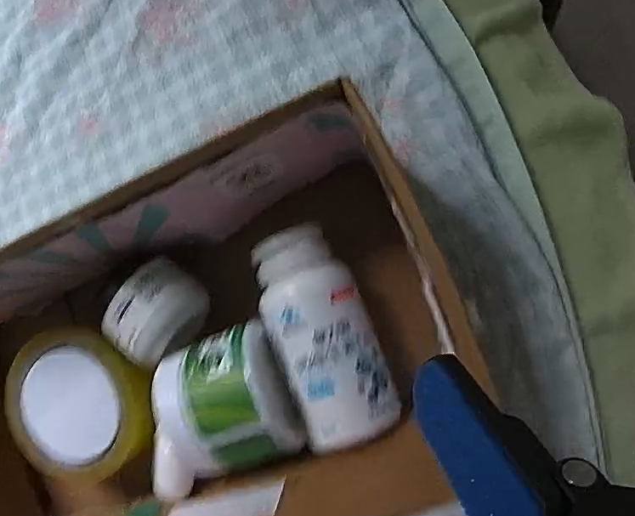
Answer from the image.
Query: When you look at this photo, can you tell me which of the two, pixel 249,513 or pixel 551,155, is positioned farther away from the camera that took it?
a: pixel 551,155
b: pixel 249,513
Result: a
Query: When you look at this photo, can you tell me which of the two, pixel 94,58 or pixel 589,238, is positioned farther away from the camera that took it?
a: pixel 94,58
b: pixel 589,238
Result: a
Query: Checking: how far is pixel 314,196 from my camera right now?
a: 0.612 metres
b: 1.314 metres
c: 0.285 metres
Result: c
Query: How far is it from pixel 589,238 over to pixel 464,210?
a: 0.139 metres
b: 0.081 metres
Result: b
